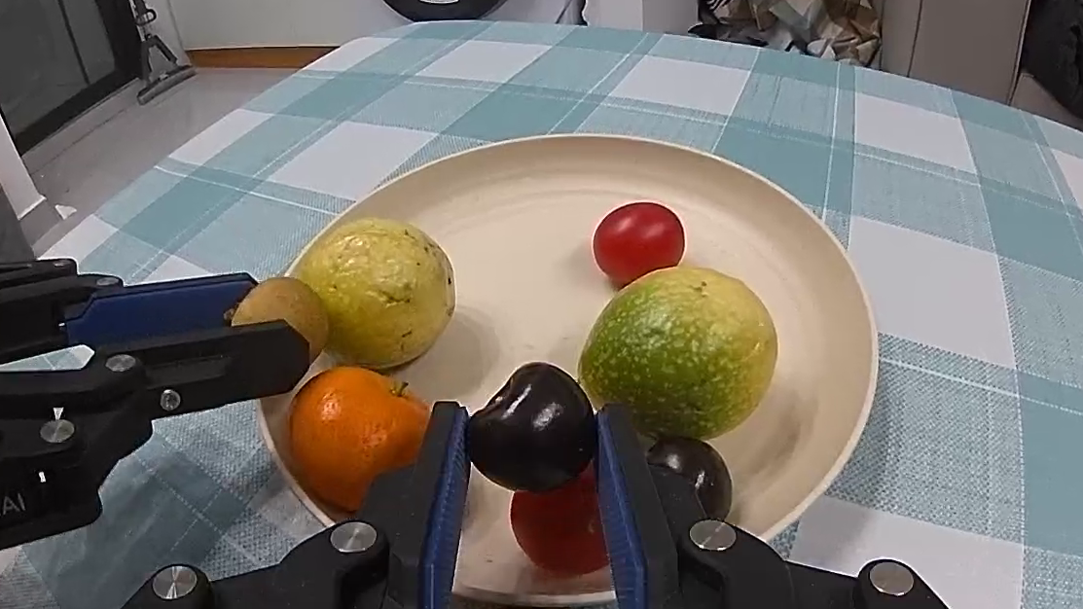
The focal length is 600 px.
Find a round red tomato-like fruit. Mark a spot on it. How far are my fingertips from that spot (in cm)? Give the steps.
Where the fingertips would meet: pixel (534, 443), depth ~ 12.9 cm
Round red tomato-like fruit: pixel (638, 240), depth ~ 20.0 cm
Ahead = object depth - fingertip depth = 20.0 - 12.9 = 7.1 cm
Right of the fingertips ~ 3.6 cm
Down from the fingertips ~ -4.9 cm
Distance = sqrt(ahead**2 + right**2 + down**2) = sqrt(7.1**2 + 3.6**2 + (-4.9)**2) = 9.3 cm
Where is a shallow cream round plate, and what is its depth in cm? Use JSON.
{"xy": [514, 214], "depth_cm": 25.2}
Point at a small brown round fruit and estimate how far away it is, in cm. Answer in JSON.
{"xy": [293, 302], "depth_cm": 15.1}
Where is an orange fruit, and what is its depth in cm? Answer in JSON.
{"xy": [357, 424], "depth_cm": 13.7}
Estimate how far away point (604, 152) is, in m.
0.25
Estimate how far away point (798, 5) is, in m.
1.21
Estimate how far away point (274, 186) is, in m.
0.31
